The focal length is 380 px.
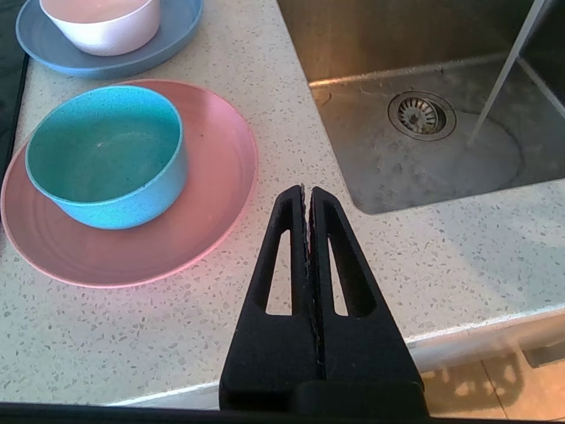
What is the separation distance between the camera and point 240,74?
15.87 inches

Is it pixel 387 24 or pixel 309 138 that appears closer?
pixel 309 138

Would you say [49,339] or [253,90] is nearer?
[49,339]

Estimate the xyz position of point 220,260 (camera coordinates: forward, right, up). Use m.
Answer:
(0.292, -0.048, -0.037)

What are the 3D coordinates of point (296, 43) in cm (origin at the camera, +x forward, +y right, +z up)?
(63.3, 2.1, 27.7)

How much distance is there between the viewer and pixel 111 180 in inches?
12.47

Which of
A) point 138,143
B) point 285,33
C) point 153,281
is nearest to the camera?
point 153,281

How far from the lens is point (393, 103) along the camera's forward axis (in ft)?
2.34

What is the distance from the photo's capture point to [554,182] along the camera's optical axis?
1.116 ft

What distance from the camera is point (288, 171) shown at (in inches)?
13.29

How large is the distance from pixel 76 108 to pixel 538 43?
80.4 centimetres

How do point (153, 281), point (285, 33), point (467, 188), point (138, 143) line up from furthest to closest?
point (467, 188) → point (285, 33) → point (138, 143) → point (153, 281)

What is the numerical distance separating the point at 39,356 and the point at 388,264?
0.26 m

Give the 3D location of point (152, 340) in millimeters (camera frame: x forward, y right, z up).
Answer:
(260, -91, -89)

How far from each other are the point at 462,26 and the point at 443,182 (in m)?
0.29

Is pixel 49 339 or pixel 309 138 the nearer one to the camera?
pixel 49 339

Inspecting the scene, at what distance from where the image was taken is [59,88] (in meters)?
0.38

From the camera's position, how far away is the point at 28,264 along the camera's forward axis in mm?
288

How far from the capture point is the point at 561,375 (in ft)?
2.78

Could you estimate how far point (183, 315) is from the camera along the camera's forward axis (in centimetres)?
27.0

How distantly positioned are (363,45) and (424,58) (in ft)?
0.44

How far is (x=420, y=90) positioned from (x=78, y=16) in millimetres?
580

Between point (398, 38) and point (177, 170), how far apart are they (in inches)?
21.80
